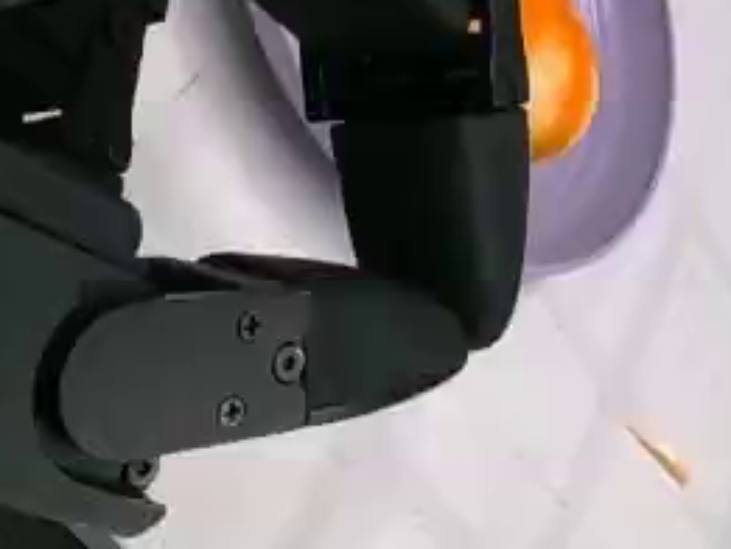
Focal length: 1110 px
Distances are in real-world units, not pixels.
Operator: How far are pixel x=581, y=376 and pixel x=569, y=172 from each other? No need to be exact.
Robot: Approximately 0.07 m.
Operator: Please report the distance between the lens and pixel x=707, y=37. No need to be exact.
Robot: Approximately 0.48 m.
Operator: which is nearer, pixel x=681, y=275 or pixel x=424, y=435
Robot: Pixel x=424, y=435.
Operator: How far back from the lens is pixel x=466, y=446? No need to be exact.
Robot: Approximately 0.33 m.
Operator: What is the depth value of pixel x=569, y=172? No need to be exact.
Robot: Approximately 0.37 m.
Operator: Which is more close to camera, pixel x=581, y=376 or pixel x=435, y=477?
Robot: Pixel x=435, y=477.
